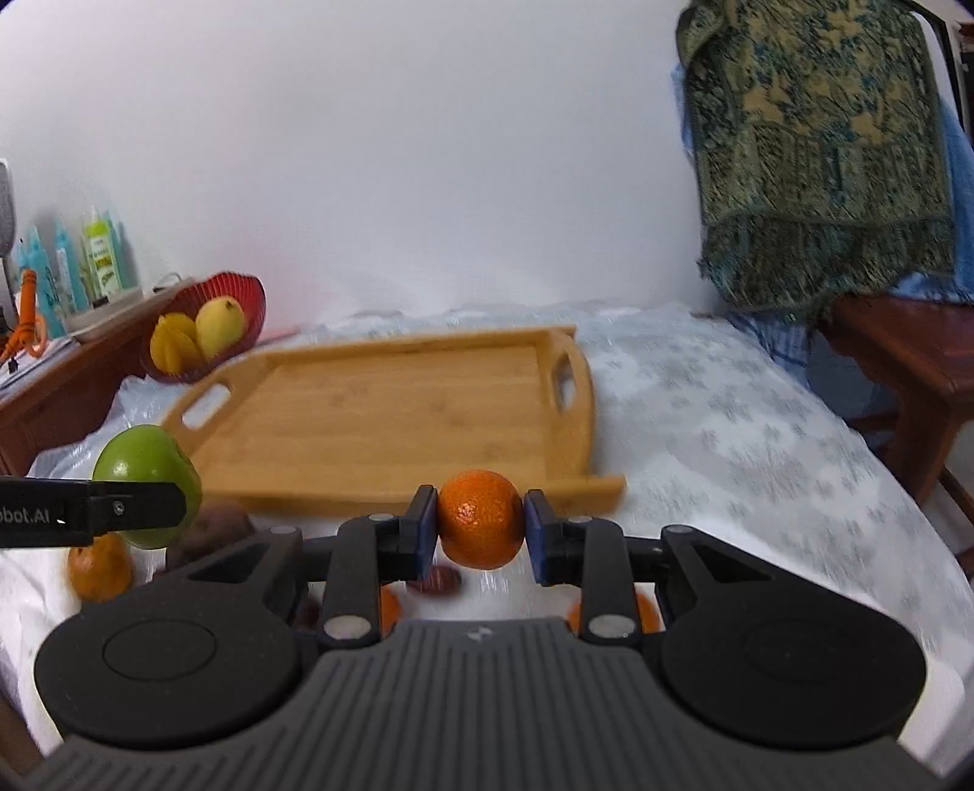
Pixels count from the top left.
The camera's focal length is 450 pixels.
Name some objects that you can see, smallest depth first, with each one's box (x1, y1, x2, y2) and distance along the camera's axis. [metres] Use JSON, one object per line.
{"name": "dark red fruit", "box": [407, 563, 462, 596], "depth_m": 0.211}
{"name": "wooden tray", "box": [163, 328, 625, 516], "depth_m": 0.352}
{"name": "yellow pear", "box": [150, 318, 205, 375], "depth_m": 0.490}
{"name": "yellow pear", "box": [195, 296, 246, 361], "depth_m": 0.513}
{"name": "red fruit bowl", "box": [141, 272, 266, 383], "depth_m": 0.611}
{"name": "blue bottle", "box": [101, 210, 136, 290], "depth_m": 0.693}

